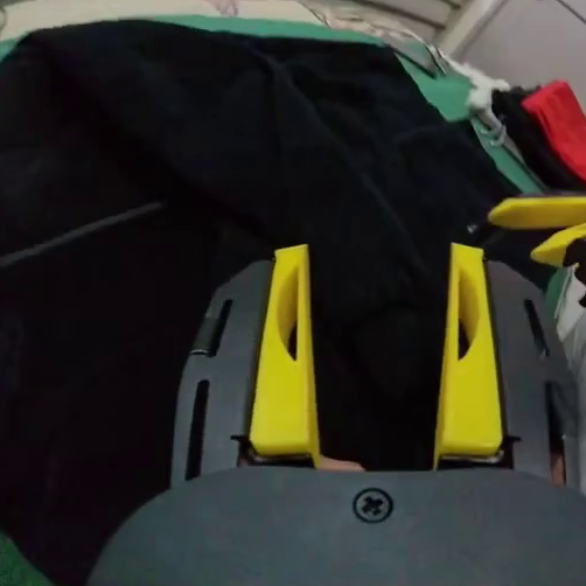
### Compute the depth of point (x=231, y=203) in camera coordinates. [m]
0.285 m

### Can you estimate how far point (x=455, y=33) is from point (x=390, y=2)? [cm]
94.2 cm

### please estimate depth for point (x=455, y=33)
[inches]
77.7 in

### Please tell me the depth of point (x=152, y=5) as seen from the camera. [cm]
49.1 cm

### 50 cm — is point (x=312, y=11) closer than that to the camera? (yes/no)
no

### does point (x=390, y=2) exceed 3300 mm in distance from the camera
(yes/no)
no

